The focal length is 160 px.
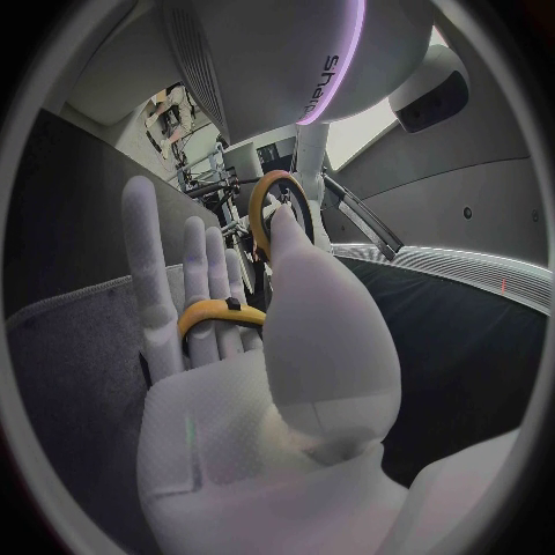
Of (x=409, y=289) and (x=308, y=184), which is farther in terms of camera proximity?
(x=409, y=289)

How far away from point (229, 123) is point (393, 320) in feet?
4.550

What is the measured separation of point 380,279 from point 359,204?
1.209m

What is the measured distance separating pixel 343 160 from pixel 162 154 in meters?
2.521

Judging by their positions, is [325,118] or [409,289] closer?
[325,118]

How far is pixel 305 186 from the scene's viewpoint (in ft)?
1.660

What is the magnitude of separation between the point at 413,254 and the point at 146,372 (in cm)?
197.2

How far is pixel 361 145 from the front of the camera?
4.609 feet

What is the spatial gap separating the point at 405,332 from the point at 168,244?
1.346 meters

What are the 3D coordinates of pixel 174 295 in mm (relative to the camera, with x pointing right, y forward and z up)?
(-155, 213, -22)

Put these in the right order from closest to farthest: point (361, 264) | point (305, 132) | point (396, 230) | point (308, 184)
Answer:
point (305, 132) < point (308, 184) < point (396, 230) < point (361, 264)

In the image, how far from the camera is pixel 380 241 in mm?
660

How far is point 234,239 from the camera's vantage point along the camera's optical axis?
1741mm

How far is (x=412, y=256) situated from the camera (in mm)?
1257

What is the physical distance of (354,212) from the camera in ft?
2.345

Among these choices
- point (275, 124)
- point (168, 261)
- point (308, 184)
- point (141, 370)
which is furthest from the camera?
point (308, 184)

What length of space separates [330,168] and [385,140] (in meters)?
1.123

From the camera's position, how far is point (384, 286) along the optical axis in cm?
139.4

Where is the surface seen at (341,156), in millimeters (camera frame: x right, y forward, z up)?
(949, 1799, 1349)

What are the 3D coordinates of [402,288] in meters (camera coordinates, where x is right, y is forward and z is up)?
(1.263, 1.208, -0.086)

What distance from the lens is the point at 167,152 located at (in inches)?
64.24

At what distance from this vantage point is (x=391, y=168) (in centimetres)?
117.5

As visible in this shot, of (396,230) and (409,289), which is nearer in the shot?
(409,289)
